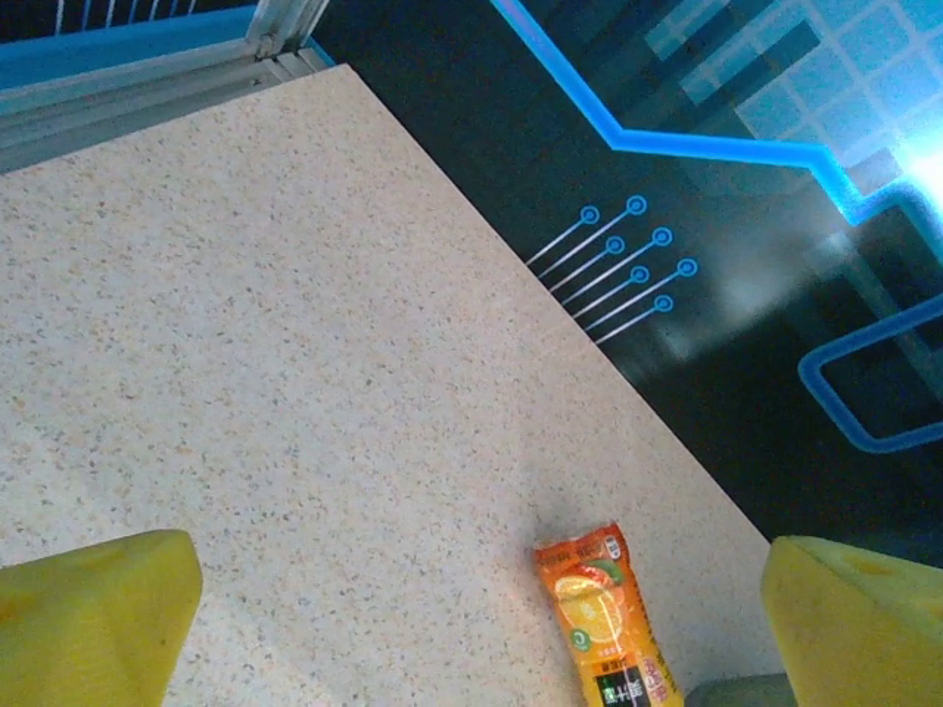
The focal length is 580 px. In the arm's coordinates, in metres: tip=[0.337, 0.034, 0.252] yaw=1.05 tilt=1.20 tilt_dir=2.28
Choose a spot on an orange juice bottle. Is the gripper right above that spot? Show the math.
Orange juice bottle: pixel (587, 575)
Spot straight below the gripper: (125, 669)
Offset right in the picture ≈ 0.245 m
Offset up in the picture ≈ 0.068 m
Picture right, in the arm's axes = (cos(yaw), sin(yaw)) = (cos(1.05), sin(1.05)) = (0.498, 0.867)
Picture up, in the arm's axes = (-sin(yaw), cos(yaw)) = (-0.867, 0.498)
Move = offset right × picture right + offset up × picture up = 0.245 × (0.498, 0.867) + 0.068 × (-0.867, 0.498) = (0.063, 0.246) m
Goal = tip + move = (0.337, 0.034) + (0.063, 0.246) = (0.400, 0.280) m
Distance to move = √(0.063² + 0.246²) = 0.254 m
Lined up (within 0.02 m)? 0.254 ≥ 0.02, so no
